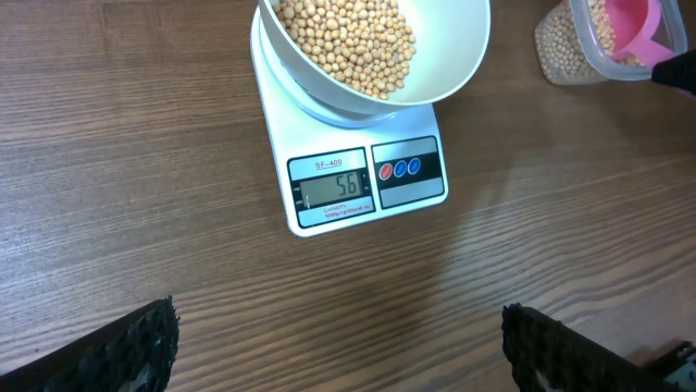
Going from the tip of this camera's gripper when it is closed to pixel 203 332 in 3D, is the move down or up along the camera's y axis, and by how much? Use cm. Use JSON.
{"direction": "down", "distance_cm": 6.5}

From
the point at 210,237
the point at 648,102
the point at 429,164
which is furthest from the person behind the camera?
the point at 648,102

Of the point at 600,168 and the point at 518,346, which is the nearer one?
the point at 518,346

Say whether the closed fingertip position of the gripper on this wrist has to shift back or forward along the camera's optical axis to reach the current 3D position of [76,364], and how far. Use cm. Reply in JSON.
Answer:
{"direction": "back", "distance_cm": 3.3}

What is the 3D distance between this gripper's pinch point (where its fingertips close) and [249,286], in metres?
0.193

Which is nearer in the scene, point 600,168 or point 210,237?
point 210,237

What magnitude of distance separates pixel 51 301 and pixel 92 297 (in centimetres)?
2.3

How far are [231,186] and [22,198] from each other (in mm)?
130

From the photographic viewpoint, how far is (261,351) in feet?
0.877

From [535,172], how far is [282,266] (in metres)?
0.293

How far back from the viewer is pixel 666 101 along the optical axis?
0.494m

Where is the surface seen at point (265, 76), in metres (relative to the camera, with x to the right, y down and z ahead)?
(-0.064, -0.093, 0.271)

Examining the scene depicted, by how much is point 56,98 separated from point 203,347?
0.664 ft

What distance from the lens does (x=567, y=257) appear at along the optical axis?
1.278 ft

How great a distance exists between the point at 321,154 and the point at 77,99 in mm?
176

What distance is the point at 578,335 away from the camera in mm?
74

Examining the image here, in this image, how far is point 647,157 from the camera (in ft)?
1.521

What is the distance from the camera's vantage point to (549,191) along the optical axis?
1.288 feet

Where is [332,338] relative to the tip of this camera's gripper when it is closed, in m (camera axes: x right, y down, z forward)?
(-0.013, 0.081, 0.192)

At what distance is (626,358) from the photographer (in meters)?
0.404

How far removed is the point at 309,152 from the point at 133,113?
132mm

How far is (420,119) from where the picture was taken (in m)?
0.316

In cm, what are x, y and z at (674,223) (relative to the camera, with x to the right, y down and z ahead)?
(43.5, 3.5, 46.5)

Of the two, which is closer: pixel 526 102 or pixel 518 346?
pixel 518 346

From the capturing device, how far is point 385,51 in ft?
0.934

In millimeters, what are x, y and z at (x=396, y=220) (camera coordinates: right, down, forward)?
(43, 21, 321)

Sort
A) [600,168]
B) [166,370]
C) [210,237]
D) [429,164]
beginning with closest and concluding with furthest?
[166,370], [210,237], [429,164], [600,168]
